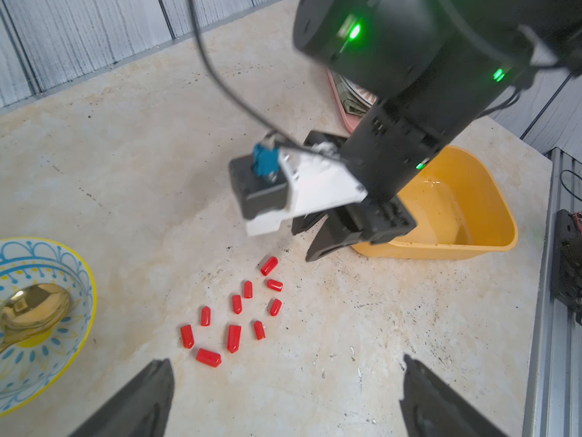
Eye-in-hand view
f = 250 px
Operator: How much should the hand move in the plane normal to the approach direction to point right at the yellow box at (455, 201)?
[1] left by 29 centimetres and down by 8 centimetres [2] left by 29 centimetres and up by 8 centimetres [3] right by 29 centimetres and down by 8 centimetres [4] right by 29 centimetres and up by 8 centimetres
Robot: 3
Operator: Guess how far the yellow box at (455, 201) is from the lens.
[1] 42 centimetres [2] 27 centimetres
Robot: 1
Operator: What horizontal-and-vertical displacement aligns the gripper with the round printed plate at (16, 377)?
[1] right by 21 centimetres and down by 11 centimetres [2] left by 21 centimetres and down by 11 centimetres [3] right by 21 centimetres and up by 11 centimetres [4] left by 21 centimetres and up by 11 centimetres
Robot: 2
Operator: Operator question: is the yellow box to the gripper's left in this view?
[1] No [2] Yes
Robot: 1
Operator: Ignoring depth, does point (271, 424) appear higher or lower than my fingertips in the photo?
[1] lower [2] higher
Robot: 1
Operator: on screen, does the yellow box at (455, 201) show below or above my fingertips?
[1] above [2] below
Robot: 1
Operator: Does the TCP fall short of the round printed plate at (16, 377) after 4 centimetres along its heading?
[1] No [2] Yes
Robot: 2
